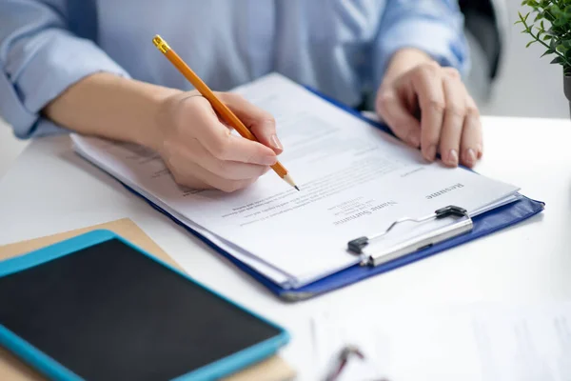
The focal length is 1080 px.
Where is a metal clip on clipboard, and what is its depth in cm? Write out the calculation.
Pixel: (416, 240)
Endpoints: (355, 253), (470, 218)
Size in the image = sqrt((470 - 355)**2 + (253 - 218)**2) = 120 px
True size ~ 9.2 cm
Distance from the camera = focal length * true size / size in the image = 1080 * 9.2 / 120 = 82.8 cm
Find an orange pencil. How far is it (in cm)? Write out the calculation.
Pixel: (215, 101)
Endpoints: (154, 36), (299, 189)
Size in the image = sqrt((299 - 154)**2 + (189 - 36)**2) = 211 px
True size ~ 17.4 cm
Distance from the camera = focal length * true size / size in the image = 1080 * 17.4 / 211 = 89.1 cm
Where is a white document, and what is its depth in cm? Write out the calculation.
Pixel: (324, 177)
Endpoints: (77, 147), (515, 189)
Size in the image = sqrt((515 - 77)**2 + (189 - 147)**2) = 440 px
True size ~ 36.6 cm
Distance from the camera = focal length * true size / size in the image = 1080 * 36.6 / 440 = 89.8 cm
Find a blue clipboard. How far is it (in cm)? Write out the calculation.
Pixel: (361, 273)
Endpoints: (128, 190), (543, 209)
Size in the image = sqrt((543 - 128)**2 + (209 - 190)**2) = 415 px
True size ~ 32.2 cm
Distance from the camera = focal length * true size / size in the image = 1080 * 32.2 / 415 = 83.8 cm
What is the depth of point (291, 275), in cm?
78.4
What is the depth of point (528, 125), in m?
1.050
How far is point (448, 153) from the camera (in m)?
0.946
